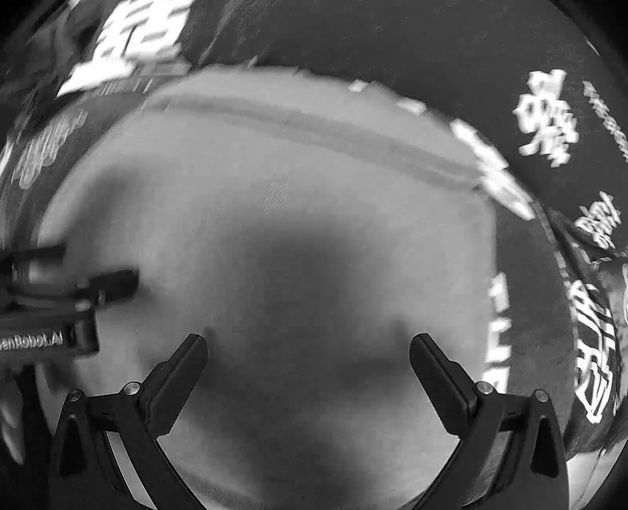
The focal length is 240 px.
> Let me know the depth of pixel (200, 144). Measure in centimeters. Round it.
16 cm.
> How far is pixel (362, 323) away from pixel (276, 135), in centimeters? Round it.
15 cm.
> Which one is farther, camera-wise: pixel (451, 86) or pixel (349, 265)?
Pixel (451, 86).
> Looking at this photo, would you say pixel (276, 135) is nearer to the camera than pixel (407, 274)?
No.
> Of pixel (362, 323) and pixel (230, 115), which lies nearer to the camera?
Pixel (362, 323).
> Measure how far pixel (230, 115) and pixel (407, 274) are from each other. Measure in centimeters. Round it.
20 cm.
